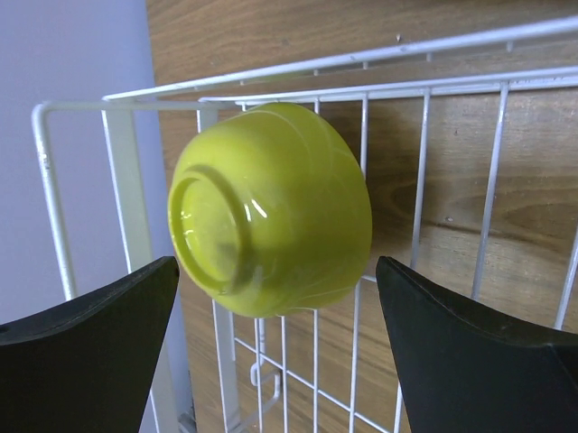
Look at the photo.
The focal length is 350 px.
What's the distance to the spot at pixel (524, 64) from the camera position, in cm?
14.2
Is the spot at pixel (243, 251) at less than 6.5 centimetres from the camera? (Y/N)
N
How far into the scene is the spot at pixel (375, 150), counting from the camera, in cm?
19.8
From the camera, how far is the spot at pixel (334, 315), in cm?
25.0
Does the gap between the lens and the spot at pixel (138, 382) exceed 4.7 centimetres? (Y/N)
Y
